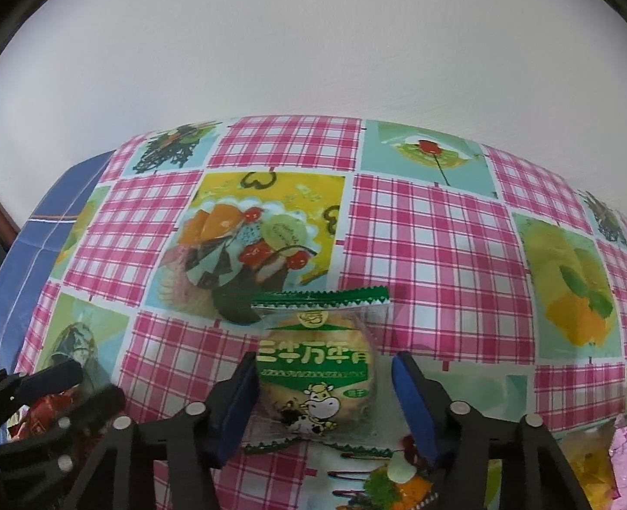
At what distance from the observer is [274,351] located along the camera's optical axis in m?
0.102

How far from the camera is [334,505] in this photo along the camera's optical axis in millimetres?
79

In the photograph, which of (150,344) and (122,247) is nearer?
(150,344)

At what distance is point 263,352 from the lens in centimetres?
10.2

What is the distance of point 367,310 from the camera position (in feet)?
0.433

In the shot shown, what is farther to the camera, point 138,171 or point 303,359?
point 138,171

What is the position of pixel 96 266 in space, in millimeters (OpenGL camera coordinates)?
(-182, -3, -170)

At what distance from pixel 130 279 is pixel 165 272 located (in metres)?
0.034

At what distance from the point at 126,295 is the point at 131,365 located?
0.171 feet

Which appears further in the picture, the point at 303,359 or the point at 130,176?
the point at 130,176

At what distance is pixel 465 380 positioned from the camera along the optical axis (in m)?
0.108

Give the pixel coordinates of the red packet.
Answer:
[47, 407]

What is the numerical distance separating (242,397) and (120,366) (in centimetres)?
10.6

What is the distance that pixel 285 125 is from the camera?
9.03 inches

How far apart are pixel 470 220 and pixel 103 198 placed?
13.44 inches

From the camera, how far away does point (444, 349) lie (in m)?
0.118

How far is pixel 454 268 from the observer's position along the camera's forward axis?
142 millimetres

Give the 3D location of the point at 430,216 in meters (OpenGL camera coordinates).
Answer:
(0.077, 0.027, -0.165)
